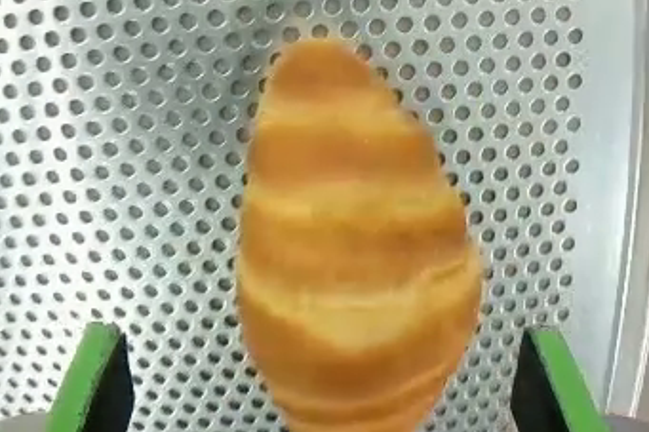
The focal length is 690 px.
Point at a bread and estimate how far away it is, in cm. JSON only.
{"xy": [356, 257], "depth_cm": 16.6}
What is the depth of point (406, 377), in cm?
17.6
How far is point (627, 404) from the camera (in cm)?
23.3
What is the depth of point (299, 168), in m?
0.168
